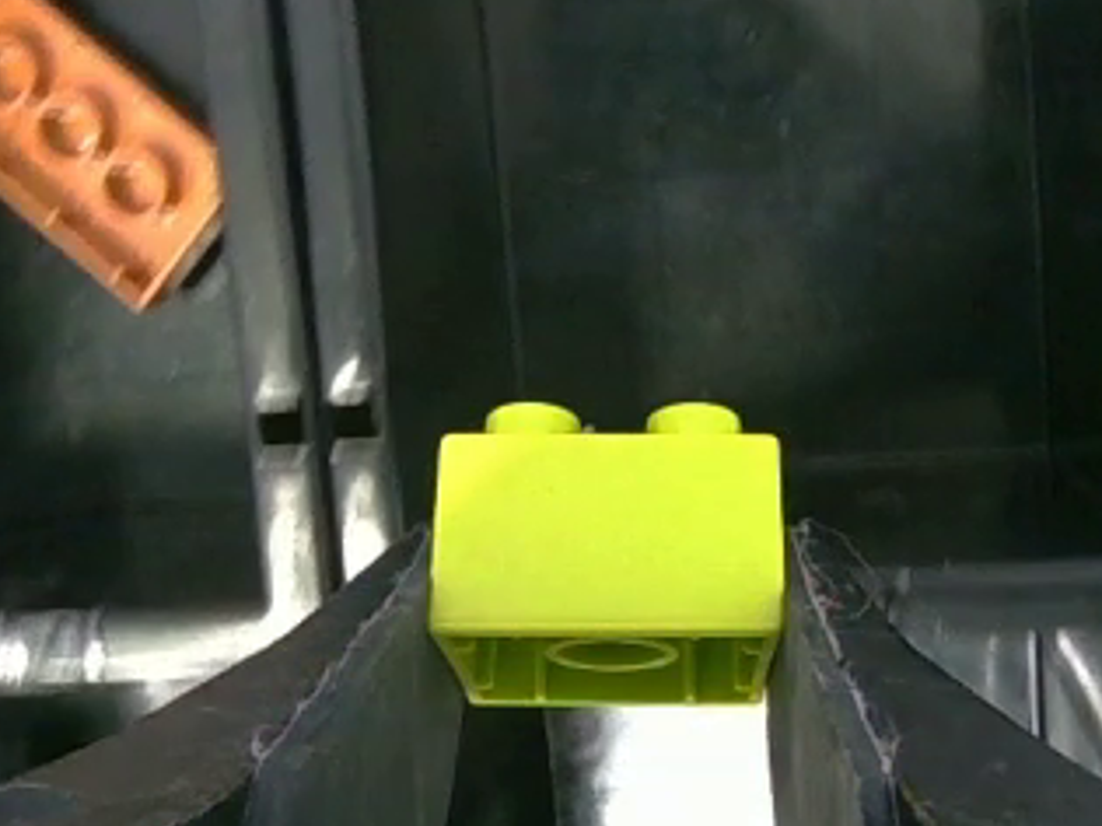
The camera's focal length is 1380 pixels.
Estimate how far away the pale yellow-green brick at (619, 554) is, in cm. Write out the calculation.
True size ≈ 3.1 cm
Edges: (432, 554), (785, 554)
Apparent size = 785 - 432 = 353 px
Distance = focal length × true size / apparent size = 1380 × 3.1 / 353 = 12.1 cm
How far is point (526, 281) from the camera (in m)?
0.256
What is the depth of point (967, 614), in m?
0.178
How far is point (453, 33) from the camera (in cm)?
22.6
